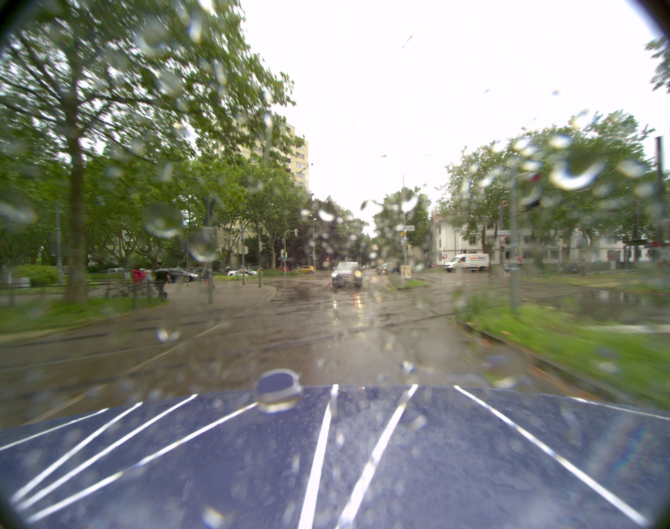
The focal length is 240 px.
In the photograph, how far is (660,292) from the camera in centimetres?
988

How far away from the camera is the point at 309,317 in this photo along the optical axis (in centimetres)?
751

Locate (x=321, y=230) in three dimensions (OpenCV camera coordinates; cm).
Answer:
(-313, -770, 4976)

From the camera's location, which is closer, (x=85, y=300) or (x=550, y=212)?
(x=85, y=300)

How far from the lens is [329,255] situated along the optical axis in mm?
54407

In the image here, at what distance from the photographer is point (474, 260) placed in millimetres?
32217

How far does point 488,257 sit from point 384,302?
30.1 meters

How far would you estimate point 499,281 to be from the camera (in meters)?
5.52

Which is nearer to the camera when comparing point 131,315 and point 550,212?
point 131,315

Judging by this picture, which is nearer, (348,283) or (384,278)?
(348,283)

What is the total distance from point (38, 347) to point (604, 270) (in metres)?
36.0

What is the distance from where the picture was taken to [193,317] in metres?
7.81

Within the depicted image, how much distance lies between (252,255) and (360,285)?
37917 mm

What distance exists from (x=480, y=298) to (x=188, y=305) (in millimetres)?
10852

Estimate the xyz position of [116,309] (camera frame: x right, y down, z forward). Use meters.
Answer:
(-7.93, 1.52, 8.48)

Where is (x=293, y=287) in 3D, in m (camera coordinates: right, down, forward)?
(-2.94, 1.38, 16.18)

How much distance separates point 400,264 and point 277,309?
1231 cm

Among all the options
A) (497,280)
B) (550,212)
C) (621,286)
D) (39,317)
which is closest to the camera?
(497,280)

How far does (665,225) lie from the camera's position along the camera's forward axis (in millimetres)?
33517

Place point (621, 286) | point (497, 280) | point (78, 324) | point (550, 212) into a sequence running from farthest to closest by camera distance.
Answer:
1. point (550, 212)
2. point (621, 286)
3. point (78, 324)
4. point (497, 280)

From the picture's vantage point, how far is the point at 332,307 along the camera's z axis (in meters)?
9.15

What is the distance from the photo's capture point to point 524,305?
5.85 metres

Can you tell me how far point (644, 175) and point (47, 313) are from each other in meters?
44.3
